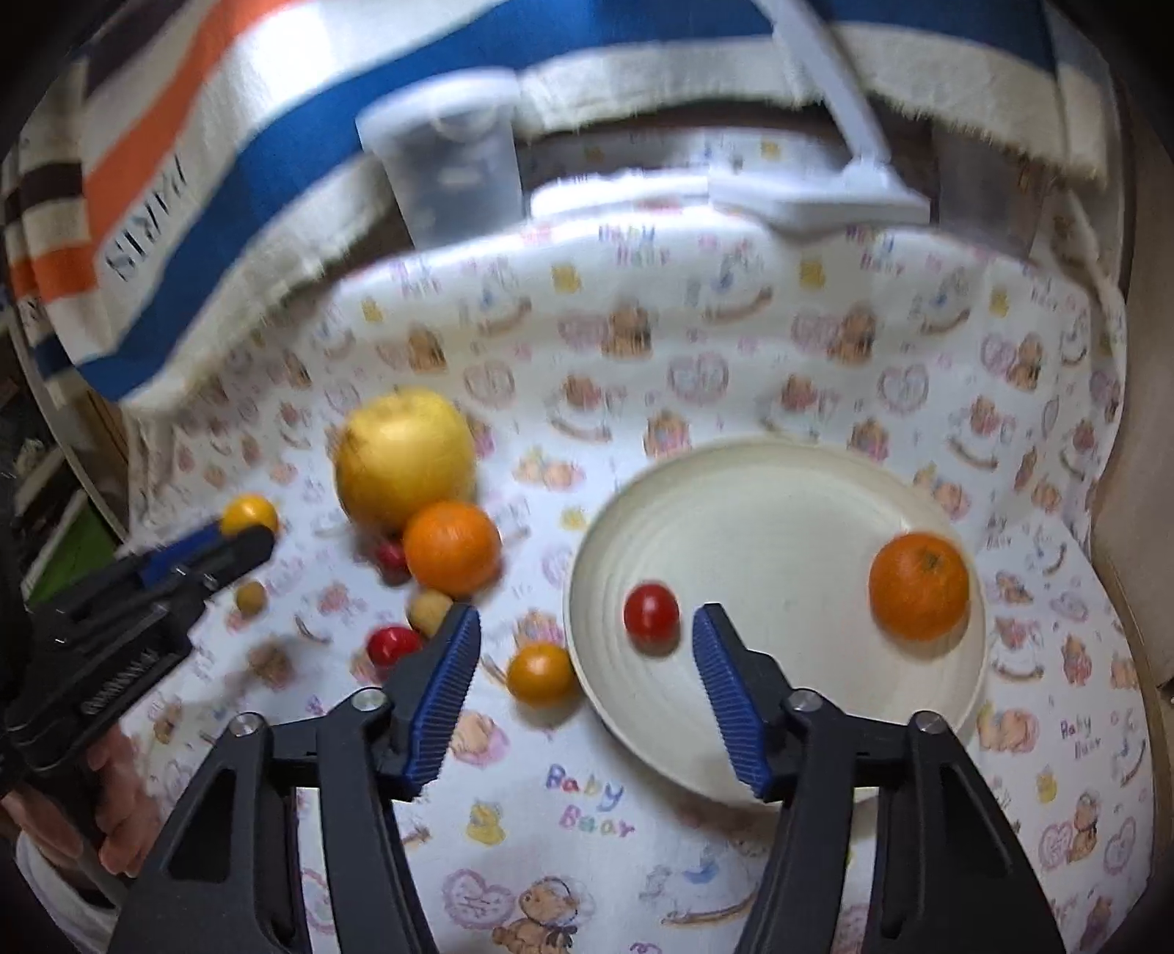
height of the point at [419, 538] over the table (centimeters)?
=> 3.7 centimeters
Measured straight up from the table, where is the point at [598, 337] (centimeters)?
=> 8.0 centimeters
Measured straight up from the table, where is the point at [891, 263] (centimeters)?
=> 12.9 centimeters
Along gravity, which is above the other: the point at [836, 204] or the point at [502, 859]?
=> the point at [836, 204]
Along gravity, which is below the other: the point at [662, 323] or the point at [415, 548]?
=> the point at [415, 548]
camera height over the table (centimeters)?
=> 18.0 centimeters
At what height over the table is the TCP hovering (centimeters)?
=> 6.7 centimeters
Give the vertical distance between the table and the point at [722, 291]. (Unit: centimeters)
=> 10.6 centimeters
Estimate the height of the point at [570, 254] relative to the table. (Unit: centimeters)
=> 13.1 centimeters
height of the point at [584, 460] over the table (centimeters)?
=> 0.0 centimeters
